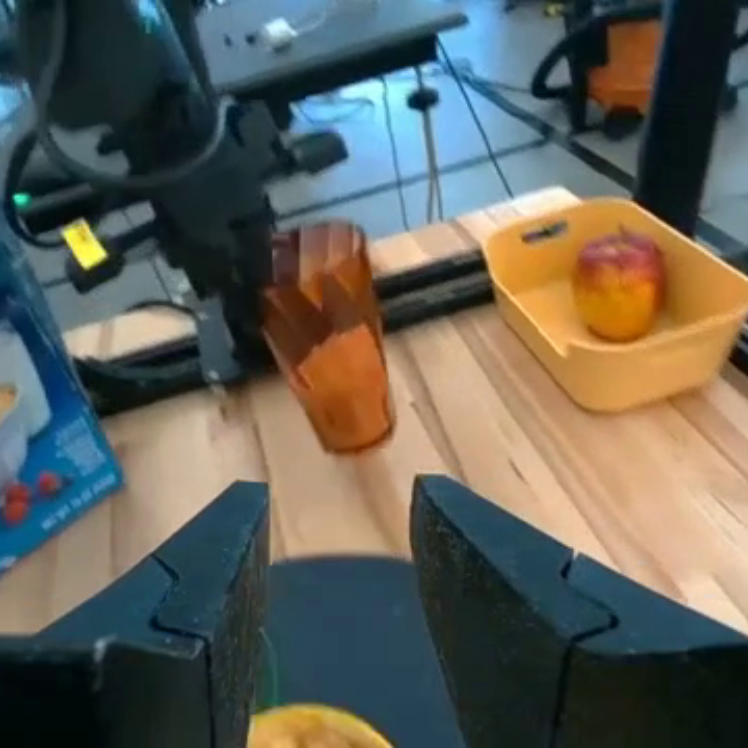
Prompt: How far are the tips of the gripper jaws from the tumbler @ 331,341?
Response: 35.3 centimeters

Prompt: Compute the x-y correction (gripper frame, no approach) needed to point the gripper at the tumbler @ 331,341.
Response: 2.1 centimeters right, 8.3 centimeters down

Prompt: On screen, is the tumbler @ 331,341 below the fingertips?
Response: no

